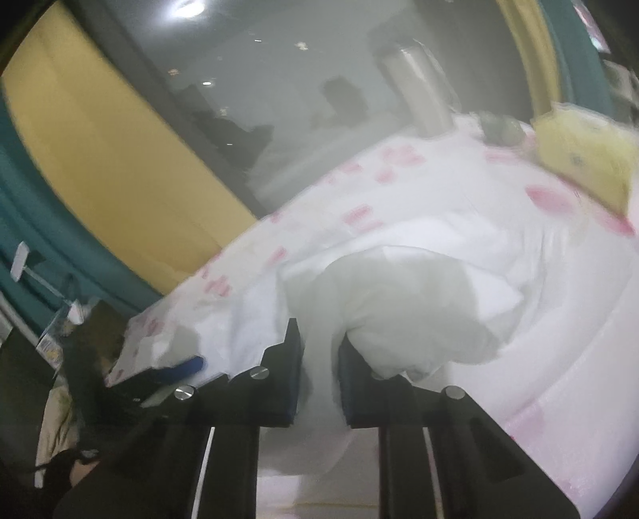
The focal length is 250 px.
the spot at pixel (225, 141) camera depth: 51 cm.
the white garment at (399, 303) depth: 9 cm.
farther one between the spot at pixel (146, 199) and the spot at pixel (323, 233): The spot at pixel (146, 199).
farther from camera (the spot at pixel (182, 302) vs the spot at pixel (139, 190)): The spot at pixel (182, 302).
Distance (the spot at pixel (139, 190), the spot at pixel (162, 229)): 10 cm.
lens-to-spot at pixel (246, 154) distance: 55 cm.
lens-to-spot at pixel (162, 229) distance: 43 cm.
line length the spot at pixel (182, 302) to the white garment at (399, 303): 47 cm.
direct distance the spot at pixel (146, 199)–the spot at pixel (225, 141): 25 cm.
